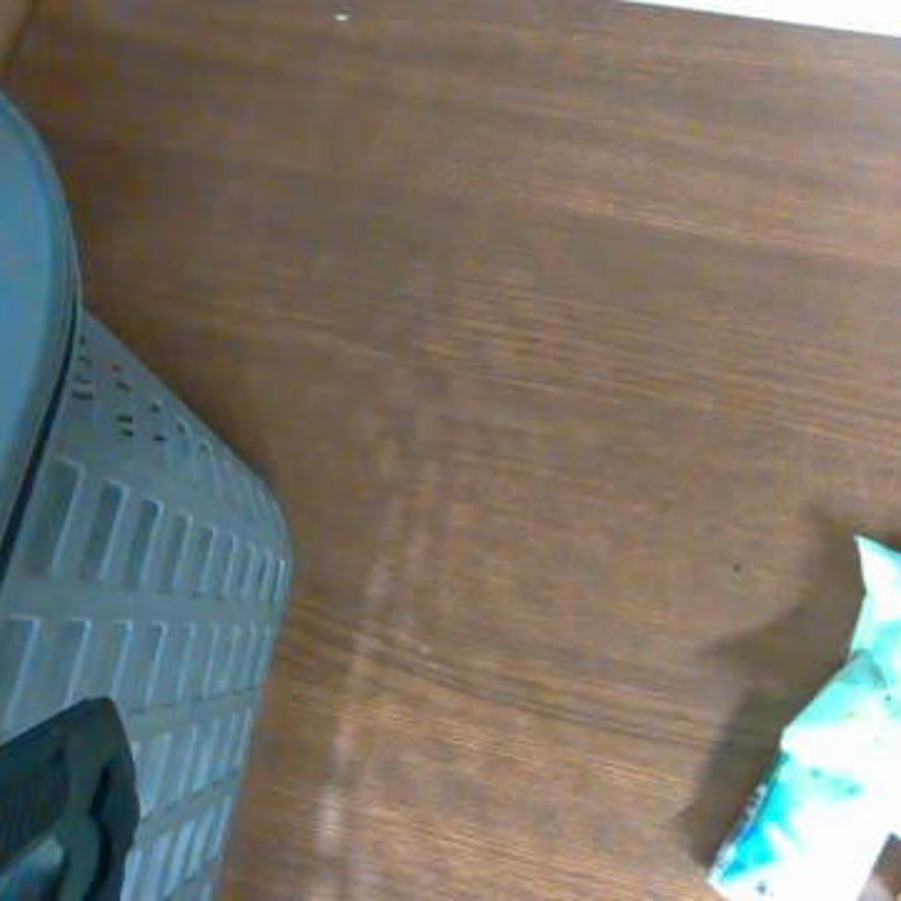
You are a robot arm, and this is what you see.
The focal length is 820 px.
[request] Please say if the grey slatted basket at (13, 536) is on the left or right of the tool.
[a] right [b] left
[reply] b
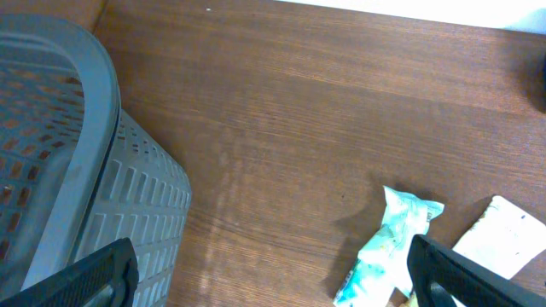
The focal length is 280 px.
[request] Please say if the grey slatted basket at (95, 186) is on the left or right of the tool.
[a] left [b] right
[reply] a
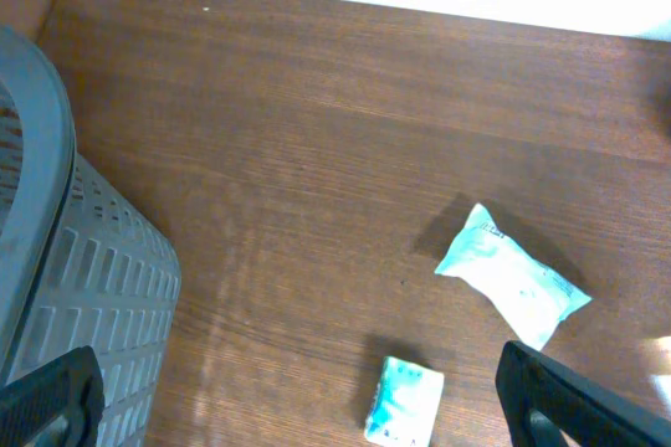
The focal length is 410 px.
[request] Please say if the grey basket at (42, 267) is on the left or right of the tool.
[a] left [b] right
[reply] a
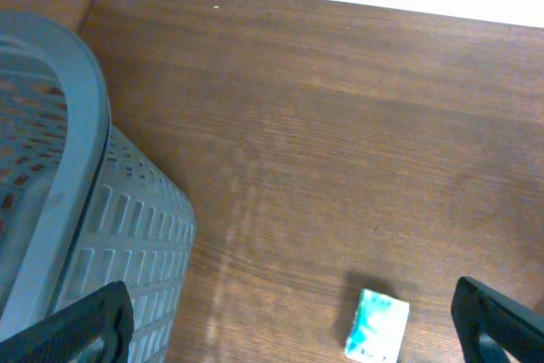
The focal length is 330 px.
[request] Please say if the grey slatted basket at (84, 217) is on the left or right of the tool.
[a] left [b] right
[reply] a
